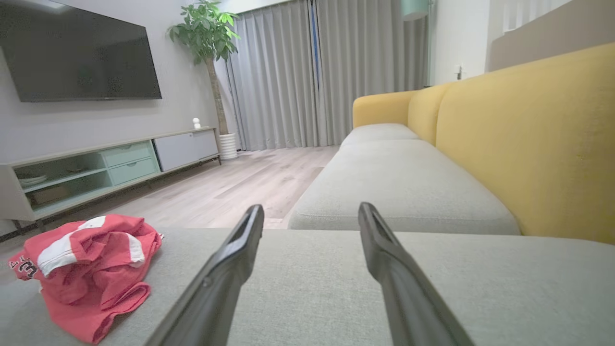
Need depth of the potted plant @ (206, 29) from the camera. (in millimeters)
The distance between the lens and the potted plant @ (206, 29) is 2755 millimeters.

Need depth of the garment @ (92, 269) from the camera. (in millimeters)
The distance between the lens and the garment @ (92, 269) is 302 millimeters.

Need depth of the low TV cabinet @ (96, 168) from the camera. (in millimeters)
The distance between the lens and the low TV cabinet @ (96, 168) is 1786 millimeters.

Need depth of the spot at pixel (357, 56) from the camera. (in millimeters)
The distance between the lens and the spot at pixel (357, 56) is 3201 millimeters.

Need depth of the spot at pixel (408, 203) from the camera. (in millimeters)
The distance between the lens and the spot at pixel (408, 203) is 588 millimeters.

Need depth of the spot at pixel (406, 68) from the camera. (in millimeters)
The distance between the lens and the spot at pixel (406, 68) is 3099 millimeters.

